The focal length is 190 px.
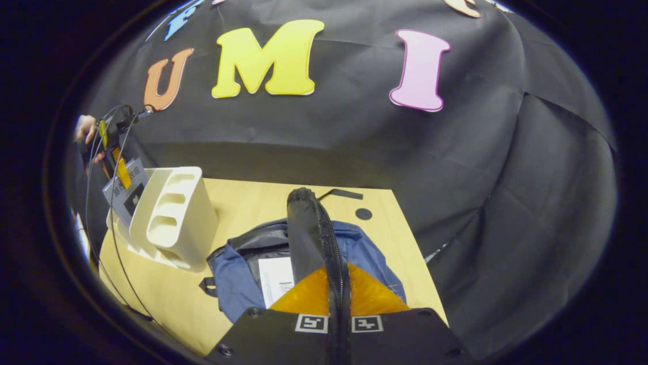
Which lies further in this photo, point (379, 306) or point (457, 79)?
point (457, 79)

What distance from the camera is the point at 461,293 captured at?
555 mm

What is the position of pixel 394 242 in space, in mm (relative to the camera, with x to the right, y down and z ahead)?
(203, 191, 493)

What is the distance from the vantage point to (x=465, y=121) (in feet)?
1.496

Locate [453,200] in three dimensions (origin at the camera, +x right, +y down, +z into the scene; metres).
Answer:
(0.506, 0.066, 0.621)

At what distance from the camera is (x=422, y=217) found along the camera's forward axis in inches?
27.73

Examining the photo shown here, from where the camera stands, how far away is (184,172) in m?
0.405

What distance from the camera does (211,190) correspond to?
2.143 feet

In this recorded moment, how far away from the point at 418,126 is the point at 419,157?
0.126 metres

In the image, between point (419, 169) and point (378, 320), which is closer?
point (378, 320)

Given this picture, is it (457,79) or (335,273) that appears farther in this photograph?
(457,79)

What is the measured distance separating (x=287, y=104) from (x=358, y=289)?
55.6cm

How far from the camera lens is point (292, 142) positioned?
583 mm

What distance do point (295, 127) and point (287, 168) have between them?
172 mm

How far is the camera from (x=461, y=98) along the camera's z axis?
416 millimetres

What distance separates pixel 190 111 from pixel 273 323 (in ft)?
2.544

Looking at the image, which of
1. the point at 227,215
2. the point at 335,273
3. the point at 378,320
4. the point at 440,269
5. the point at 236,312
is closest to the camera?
the point at 378,320

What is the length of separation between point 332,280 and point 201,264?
1.424 ft

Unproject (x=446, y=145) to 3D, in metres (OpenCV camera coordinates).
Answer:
(0.394, -0.147, 0.520)

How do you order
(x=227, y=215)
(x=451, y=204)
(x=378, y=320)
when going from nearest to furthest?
(x=378, y=320)
(x=227, y=215)
(x=451, y=204)

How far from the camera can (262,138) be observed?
0.581 m

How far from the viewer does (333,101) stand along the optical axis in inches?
19.65

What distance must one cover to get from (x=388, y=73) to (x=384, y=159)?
315 mm
